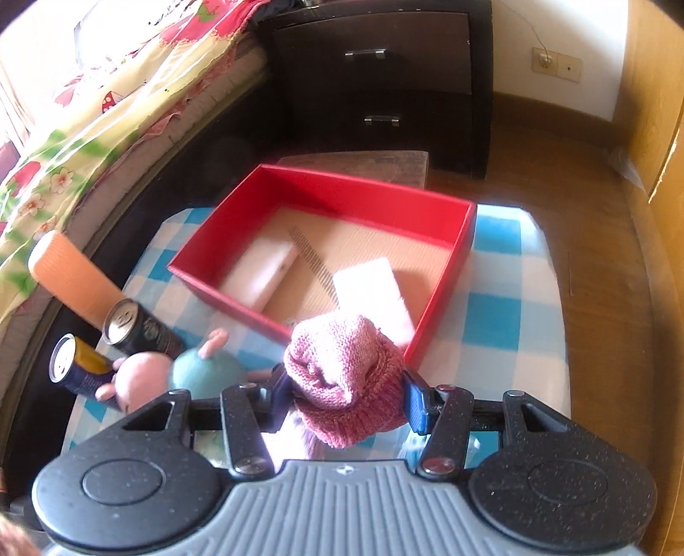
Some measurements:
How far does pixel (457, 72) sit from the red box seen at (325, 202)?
About 45.7 cm.
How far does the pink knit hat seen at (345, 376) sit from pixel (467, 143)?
About 75.7 cm.
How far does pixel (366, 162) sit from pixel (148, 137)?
About 39.6 cm.
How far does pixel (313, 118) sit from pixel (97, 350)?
About 75.5 cm.
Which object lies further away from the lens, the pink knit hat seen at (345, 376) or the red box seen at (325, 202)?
The red box lies farther out.
